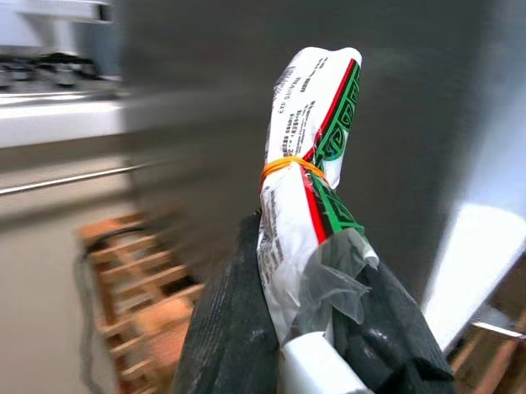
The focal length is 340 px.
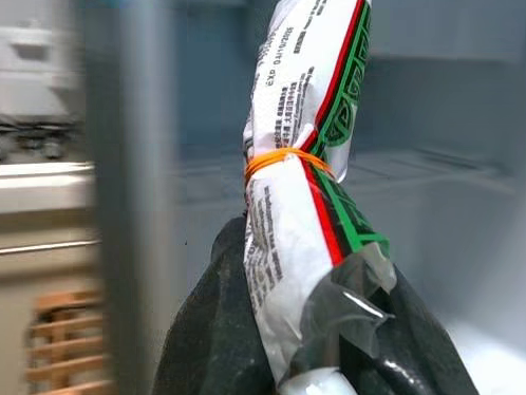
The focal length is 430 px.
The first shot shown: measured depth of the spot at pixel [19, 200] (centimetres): 43.8
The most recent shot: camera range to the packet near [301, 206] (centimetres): 6.3
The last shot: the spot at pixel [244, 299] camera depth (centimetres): 6.2
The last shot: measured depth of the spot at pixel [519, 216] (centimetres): 40.7
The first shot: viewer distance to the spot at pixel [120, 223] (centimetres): 51.5
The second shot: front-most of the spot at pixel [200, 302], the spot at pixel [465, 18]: spot at pixel [200, 302]
